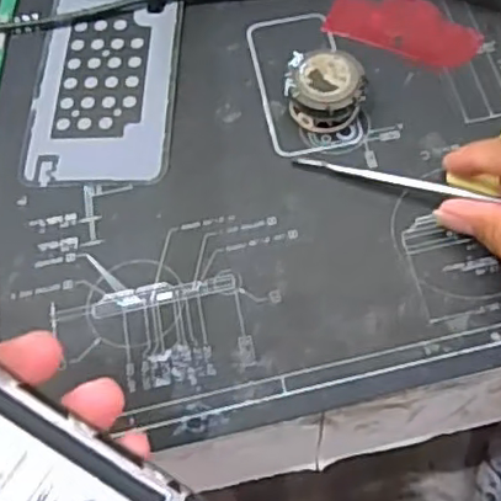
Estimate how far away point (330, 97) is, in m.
0.371
